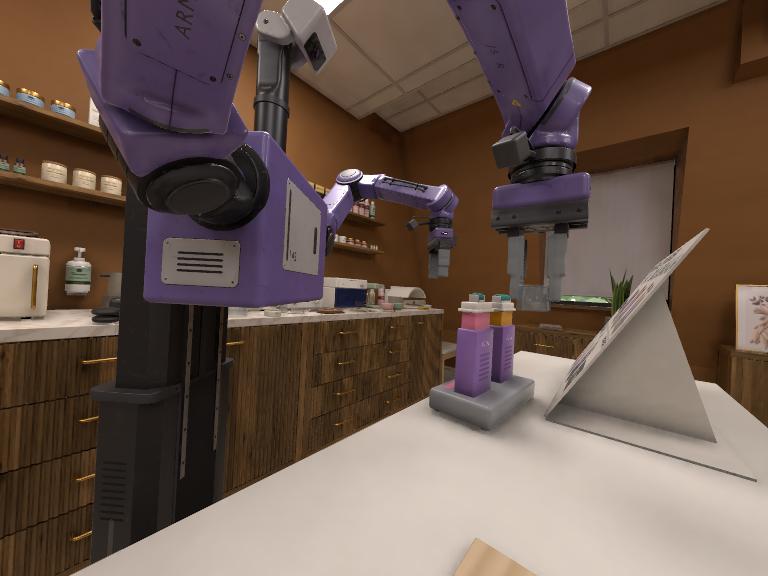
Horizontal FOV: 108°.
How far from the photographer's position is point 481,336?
40.0cm

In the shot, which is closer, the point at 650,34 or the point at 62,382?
the point at 62,382

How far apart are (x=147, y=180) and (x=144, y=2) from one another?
5.57 inches

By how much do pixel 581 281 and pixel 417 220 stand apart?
1639 mm

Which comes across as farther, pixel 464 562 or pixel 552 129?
pixel 552 129

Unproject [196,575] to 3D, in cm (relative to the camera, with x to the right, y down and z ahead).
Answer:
(-11.3, 17.3, 16.8)

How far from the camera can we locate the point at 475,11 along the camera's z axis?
20.6 cm

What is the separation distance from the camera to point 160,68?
192 mm

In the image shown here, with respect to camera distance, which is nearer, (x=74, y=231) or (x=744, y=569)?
(x=744, y=569)

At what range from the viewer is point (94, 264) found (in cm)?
125.3

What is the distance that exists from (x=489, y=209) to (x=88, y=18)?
266.6cm

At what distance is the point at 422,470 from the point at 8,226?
1735 mm

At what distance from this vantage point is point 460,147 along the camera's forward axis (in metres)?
2.567

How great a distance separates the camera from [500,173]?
95.31 inches

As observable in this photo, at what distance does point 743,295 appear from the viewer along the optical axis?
168.0cm

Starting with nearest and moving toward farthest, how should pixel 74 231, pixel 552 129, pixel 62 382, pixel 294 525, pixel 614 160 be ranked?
pixel 294 525, pixel 552 129, pixel 62 382, pixel 74 231, pixel 614 160

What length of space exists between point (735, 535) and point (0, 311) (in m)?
1.563

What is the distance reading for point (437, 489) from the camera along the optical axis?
9.89 inches

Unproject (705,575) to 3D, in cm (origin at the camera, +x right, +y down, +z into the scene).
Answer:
(21.2, 19.0, 18.4)

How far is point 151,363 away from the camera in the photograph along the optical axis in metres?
0.454

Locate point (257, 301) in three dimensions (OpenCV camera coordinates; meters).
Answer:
(-0.171, 0.018, 0.377)

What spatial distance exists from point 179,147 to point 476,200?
8.817ft

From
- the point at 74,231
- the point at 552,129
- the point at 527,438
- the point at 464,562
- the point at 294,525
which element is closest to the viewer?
the point at 464,562
